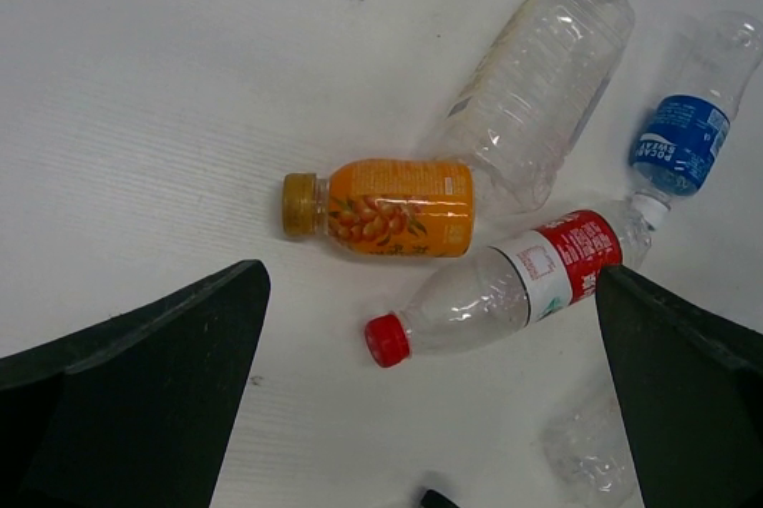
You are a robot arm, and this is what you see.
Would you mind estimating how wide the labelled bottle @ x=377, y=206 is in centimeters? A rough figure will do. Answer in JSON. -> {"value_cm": 6}
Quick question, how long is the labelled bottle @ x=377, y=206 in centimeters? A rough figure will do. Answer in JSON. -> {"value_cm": 11}
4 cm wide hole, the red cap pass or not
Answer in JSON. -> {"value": true}
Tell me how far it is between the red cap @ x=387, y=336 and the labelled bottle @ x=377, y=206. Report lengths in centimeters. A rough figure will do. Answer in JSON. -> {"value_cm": 8}
